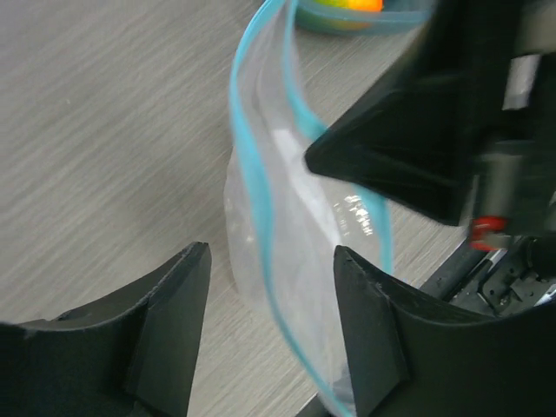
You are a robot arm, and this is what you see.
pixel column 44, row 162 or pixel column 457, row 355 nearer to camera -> Pixel column 457, row 355
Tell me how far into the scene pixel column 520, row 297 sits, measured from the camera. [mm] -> About 432 mm
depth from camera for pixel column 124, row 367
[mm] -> About 65 mm
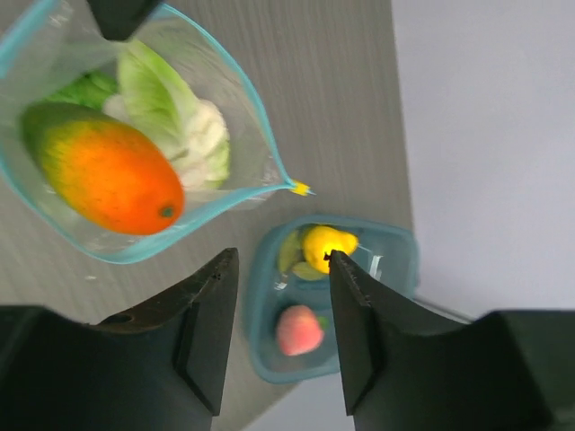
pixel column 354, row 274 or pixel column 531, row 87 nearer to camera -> Pixel column 354, row 274
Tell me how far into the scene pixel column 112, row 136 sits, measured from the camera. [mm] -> About 180 mm
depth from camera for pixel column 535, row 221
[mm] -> About 572 mm
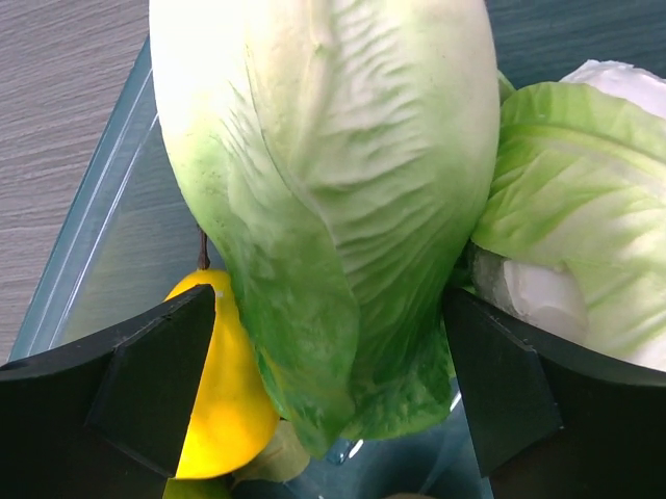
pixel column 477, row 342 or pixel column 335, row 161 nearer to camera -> Pixel column 335, row 161
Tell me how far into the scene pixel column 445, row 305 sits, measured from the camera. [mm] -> About 140 mm
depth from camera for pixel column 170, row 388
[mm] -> About 112 mm
